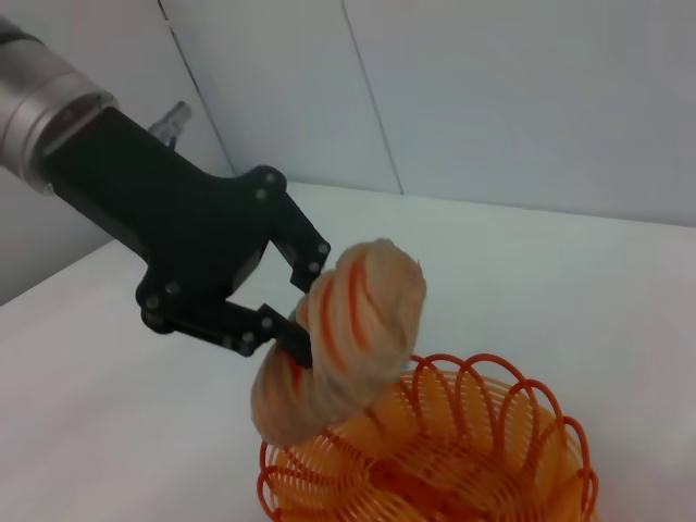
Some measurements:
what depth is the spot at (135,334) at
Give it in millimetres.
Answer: Maybe 634 mm.
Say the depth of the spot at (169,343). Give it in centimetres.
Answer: I'd estimate 59.5 cm.
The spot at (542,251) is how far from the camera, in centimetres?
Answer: Estimated at 51.3 cm.
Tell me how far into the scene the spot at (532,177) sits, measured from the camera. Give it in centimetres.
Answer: About 55.4 cm.
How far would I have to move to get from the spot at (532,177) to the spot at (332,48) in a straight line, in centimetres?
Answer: Just about 24.3 cm.
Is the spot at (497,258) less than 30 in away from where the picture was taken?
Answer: yep
